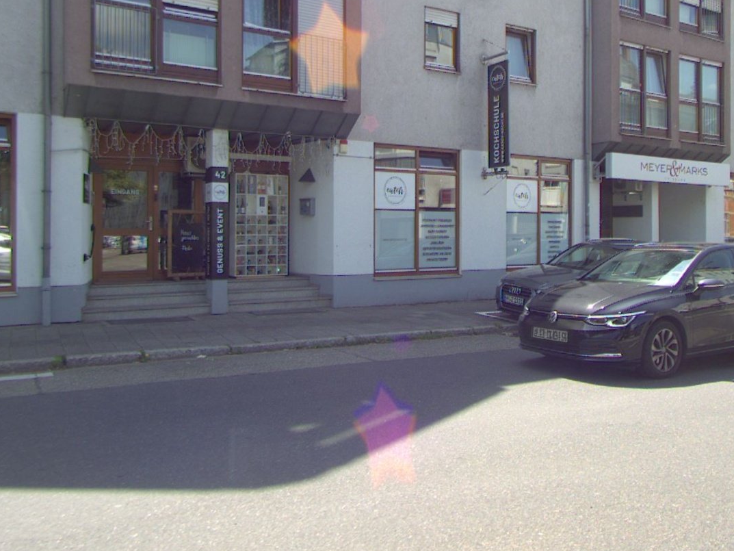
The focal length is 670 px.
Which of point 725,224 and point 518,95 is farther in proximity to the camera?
point 725,224

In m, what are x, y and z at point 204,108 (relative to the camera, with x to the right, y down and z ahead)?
(-2.76, -2.72, 11.33)

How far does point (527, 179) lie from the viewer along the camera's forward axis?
1562 centimetres

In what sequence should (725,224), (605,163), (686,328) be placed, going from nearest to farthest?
(686,328), (605,163), (725,224)

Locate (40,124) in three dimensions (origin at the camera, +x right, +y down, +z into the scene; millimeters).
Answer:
(-4926, -2195, 10171)

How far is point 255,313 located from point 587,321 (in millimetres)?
5605

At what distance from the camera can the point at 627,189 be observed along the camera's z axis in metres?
18.3

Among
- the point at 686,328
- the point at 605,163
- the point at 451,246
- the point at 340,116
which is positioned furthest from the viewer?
the point at 605,163

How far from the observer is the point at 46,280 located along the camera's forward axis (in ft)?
34.5

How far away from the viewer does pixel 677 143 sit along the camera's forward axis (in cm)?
1749

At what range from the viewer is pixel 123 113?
10800 mm

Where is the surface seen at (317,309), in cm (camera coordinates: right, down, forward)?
(-87, 54, 1183)

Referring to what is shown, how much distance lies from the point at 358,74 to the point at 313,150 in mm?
1710

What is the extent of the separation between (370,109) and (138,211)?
231 inches

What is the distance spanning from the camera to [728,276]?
7654 millimetres

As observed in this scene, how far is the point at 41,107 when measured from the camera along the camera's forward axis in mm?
10176

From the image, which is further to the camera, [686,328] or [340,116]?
[340,116]

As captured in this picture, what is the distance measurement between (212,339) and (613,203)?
13.4m

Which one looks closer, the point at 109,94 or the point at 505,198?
the point at 109,94

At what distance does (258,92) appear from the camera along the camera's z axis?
11.4 meters

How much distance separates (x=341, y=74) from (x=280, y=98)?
4.42ft

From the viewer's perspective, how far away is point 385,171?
537 inches

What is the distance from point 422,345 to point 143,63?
19.9 feet
